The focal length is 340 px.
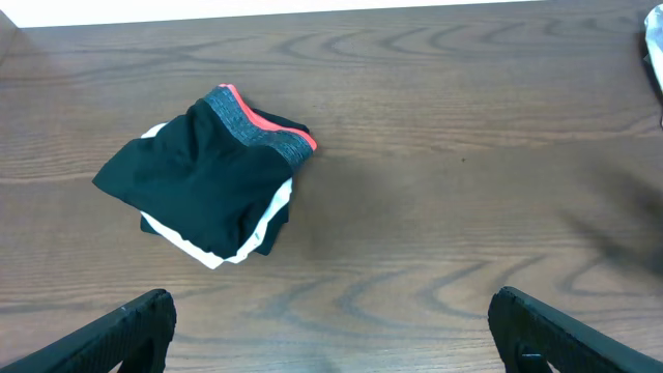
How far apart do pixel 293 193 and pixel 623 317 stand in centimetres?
47.7

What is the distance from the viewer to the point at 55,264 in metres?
0.46

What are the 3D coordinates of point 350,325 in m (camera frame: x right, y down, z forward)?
(0.022, 0.179, 0.433)

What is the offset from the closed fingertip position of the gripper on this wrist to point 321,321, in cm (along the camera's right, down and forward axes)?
(-1.5, 14.1, 34.0)

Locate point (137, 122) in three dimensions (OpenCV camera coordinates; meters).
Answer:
(-0.330, -0.108, 0.561)

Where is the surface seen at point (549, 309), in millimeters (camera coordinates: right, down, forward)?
(50, 28, 77)

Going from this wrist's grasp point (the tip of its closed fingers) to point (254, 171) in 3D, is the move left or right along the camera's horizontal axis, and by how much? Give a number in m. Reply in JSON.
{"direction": "left", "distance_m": 0.089}

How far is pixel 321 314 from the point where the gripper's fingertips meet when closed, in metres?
0.37

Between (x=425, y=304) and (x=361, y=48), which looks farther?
(x=361, y=48)

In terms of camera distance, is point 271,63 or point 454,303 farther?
point 271,63

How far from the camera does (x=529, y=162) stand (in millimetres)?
538

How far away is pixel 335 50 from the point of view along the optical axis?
63.6cm

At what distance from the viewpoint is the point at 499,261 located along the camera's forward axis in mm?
470

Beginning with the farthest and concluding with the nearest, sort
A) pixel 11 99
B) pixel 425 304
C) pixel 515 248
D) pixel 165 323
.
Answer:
pixel 11 99 → pixel 515 248 → pixel 425 304 → pixel 165 323

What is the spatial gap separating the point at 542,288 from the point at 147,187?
20.10 inches

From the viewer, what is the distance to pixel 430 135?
55.7cm

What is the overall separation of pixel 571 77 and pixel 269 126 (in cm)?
56.4

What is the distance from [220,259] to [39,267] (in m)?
0.28

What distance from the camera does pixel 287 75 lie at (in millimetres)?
610

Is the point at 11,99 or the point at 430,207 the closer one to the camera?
the point at 430,207

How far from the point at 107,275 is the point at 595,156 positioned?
76.0 centimetres

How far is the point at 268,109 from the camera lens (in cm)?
57.6

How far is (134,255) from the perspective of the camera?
0.47 meters

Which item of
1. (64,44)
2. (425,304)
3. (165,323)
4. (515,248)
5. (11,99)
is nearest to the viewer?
(165,323)

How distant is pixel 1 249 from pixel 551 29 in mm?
1008

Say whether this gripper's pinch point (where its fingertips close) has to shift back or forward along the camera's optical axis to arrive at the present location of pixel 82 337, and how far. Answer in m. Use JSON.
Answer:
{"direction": "back", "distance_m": 0.030}

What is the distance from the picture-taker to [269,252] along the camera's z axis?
0.47 metres
